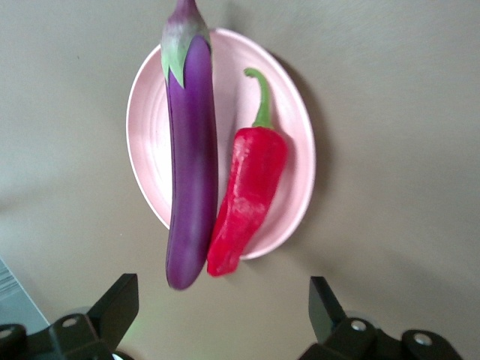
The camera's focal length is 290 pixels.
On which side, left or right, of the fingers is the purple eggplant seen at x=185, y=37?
Left
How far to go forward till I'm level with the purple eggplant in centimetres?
About 4.4 centimeters
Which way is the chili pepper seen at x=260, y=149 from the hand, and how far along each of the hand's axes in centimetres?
Right: 2.3 centimeters, then up: 8.2 centimeters, then forward: 5.1 centimeters
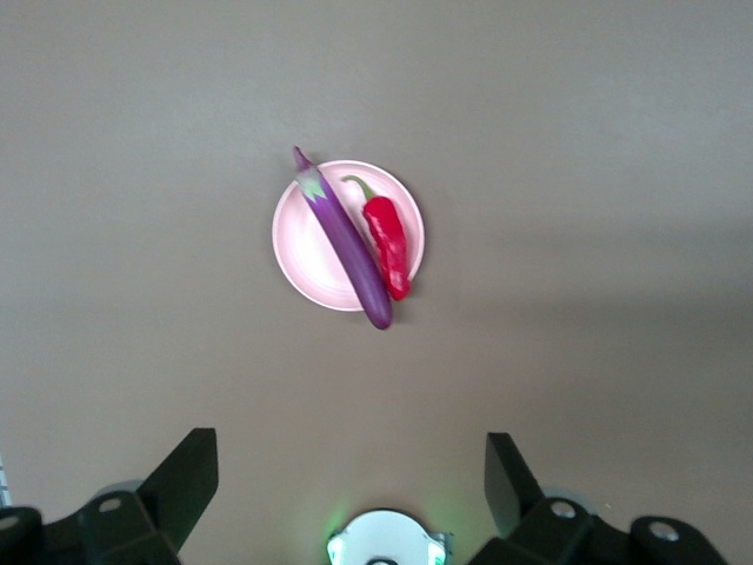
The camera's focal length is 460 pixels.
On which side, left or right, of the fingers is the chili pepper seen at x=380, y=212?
Right
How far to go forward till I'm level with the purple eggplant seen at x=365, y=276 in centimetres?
About 42.0 centimeters
